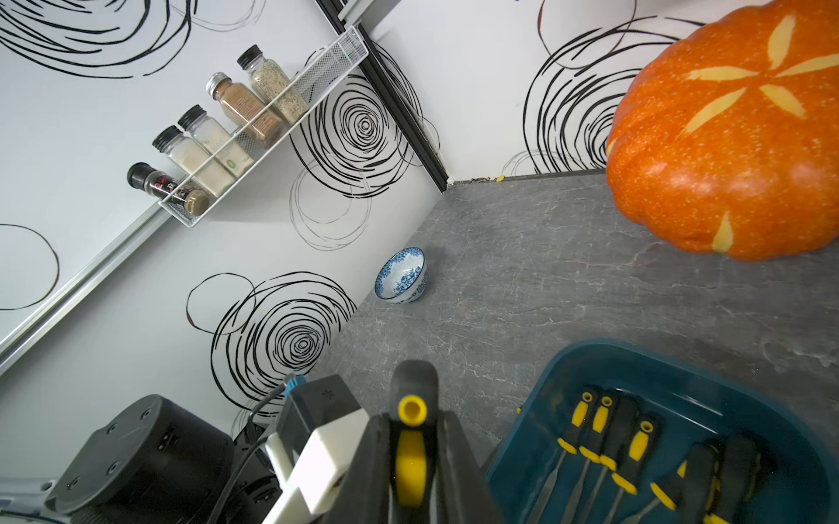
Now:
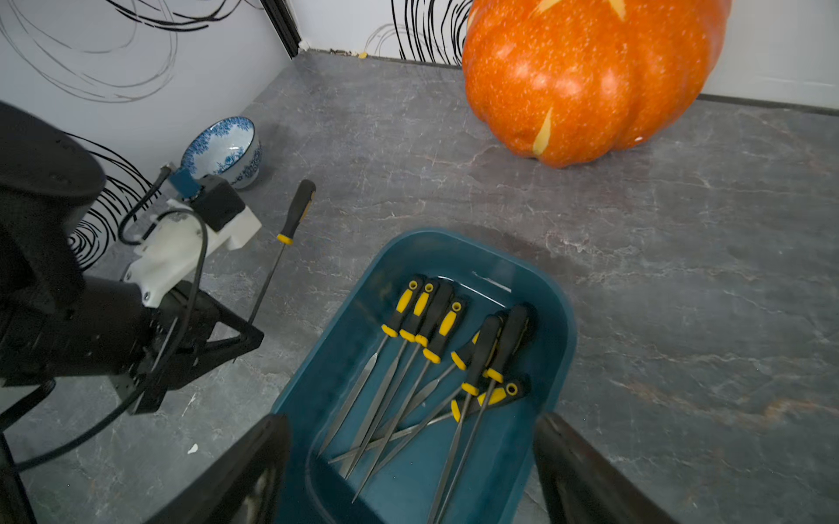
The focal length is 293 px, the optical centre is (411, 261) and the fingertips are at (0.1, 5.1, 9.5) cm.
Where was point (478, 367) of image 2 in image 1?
[694, 509]
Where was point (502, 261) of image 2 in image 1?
[701, 379]
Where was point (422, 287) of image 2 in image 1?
[599, 400]
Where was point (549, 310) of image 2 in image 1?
[788, 447]
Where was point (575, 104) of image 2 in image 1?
[760, 204]
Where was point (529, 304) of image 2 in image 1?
[754, 434]
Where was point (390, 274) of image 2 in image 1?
[559, 384]
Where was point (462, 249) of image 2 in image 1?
[642, 362]
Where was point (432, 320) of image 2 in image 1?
[617, 440]
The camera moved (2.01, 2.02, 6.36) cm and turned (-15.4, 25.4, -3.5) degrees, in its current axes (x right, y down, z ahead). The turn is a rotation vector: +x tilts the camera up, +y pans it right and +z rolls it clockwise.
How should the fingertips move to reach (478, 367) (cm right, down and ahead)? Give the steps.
Same point in image 1: (694, 509)
Lens distortion: small
Without the rotation = (694, 509) rotated by (15.4, -25.4, 3.5) degrees = (481, 368)
Parallax in x = 481 - 478 = 3 px, too small to triangulate
Depth by eye: about 23.5 cm
Right of the camera: about 5.4 cm
Down from the camera: about 7.9 cm
From the fingertips = (right, down, depth) - fingertips = (5.4, 7.9, 23.5) - (0.1, 5.1, 9.5) = (5.3, 2.8, 14.0) cm
Between the fingers? no
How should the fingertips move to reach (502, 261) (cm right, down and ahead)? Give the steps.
Same point in image 1: (701, 379)
Lens distortion: small, but non-square pixels can throw off triangulation
Depth by eye: about 23.6 cm
Right of the camera = (x - centre x) * depth / focal length = (502 - 411) * 23.6 / 293 = 7.3 cm
Down from the camera = (y - centre y) * depth / focal length = (261 - 261) * 23.6 / 293 = 0.0 cm
From the fingertips = (right, down, depth) - fingertips = (7.3, 0.0, 23.6) - (0.1, 5.1, 9.5) = (7.2, -5.1, 14.1) cm
Between the fingers? no
